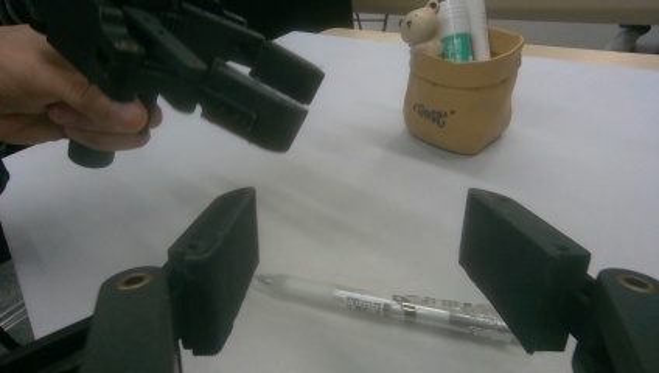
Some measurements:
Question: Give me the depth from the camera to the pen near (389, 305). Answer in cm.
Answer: It's roughly 17.2 centimeters from the lens.

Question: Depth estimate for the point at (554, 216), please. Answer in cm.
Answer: About 21.0 centimeters.

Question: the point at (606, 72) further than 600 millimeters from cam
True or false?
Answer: false

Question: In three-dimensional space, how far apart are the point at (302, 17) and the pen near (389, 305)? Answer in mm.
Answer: Approximately 1158 millimeters.

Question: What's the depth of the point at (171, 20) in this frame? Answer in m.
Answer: The depth is 0.175 meters.

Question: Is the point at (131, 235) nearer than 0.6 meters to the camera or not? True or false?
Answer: true

